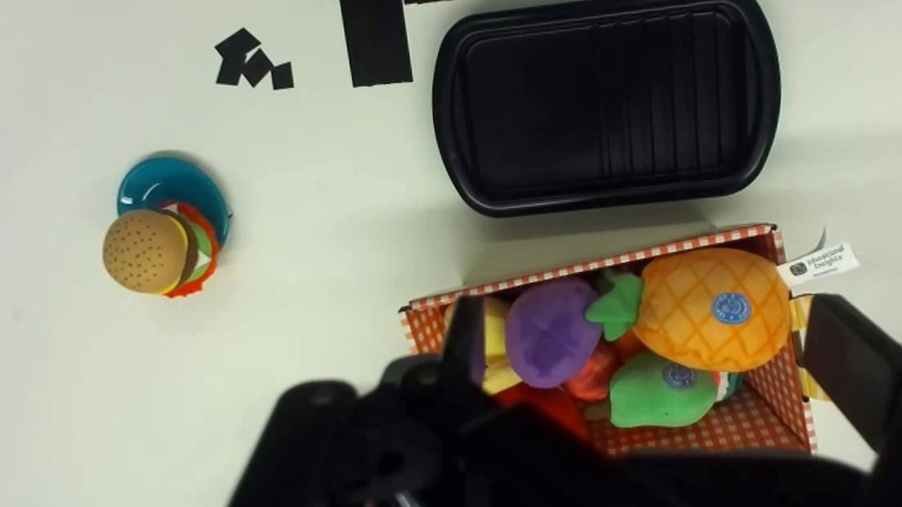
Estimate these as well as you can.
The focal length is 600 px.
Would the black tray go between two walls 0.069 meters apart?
nope
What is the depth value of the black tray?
0.473 meters
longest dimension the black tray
0.258 meters
